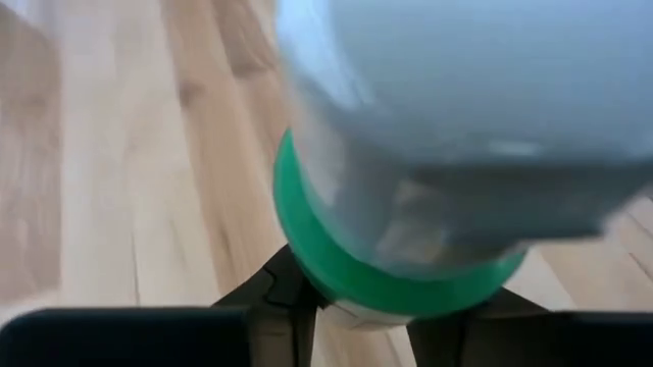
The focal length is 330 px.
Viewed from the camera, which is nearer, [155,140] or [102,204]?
[102,204]

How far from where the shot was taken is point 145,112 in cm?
24.6

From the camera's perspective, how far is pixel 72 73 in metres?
0.269

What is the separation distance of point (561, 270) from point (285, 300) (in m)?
0.182

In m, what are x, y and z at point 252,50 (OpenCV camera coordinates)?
(-0.061, -0.109, 0.269)

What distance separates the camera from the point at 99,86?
10.29 inches

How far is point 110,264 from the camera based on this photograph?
0.196m

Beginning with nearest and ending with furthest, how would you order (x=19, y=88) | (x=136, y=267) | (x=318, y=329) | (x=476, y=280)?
(x=476, y=280)
(x=318, y=329)
(x=136, y=267)
(x=19, y=88)

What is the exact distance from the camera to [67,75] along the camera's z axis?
0.269 metres

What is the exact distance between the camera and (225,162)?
223mm

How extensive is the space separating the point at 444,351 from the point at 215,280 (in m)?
0.151

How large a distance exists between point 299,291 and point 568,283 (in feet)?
0.584

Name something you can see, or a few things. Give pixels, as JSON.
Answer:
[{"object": "green paint bottle", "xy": [409, 194]}]

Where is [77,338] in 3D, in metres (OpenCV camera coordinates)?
(-0.027, 0.017, 0.036)

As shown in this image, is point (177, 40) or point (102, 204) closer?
point (102, 204)

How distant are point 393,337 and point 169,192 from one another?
162 mm

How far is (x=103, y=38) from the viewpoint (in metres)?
0.287

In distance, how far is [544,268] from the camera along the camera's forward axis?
0.593ft
